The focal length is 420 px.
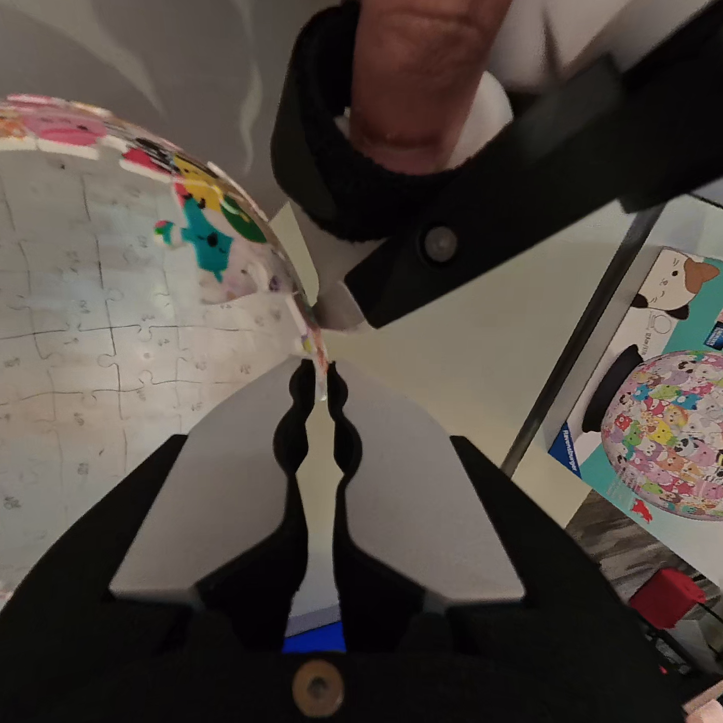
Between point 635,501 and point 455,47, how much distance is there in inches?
14.83

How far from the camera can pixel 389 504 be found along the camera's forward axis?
76 millimetres

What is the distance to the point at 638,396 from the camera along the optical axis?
34.7cm

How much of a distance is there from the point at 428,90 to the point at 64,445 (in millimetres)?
160

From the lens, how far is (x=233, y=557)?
6.3 cm

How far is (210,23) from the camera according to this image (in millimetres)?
154

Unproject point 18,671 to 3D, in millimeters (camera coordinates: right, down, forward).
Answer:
(-44, 40, 46)

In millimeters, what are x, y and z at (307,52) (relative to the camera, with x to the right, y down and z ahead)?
(-10, -50, 73)

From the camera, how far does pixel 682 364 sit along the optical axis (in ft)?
1.061

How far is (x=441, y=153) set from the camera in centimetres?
8.0

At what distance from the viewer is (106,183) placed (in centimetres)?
8.8

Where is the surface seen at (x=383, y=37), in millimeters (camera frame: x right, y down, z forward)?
(2, -46, 66)

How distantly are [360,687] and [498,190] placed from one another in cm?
6.6

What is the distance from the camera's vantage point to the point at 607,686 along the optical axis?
5.3cm

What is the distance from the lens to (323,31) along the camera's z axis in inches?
2.95
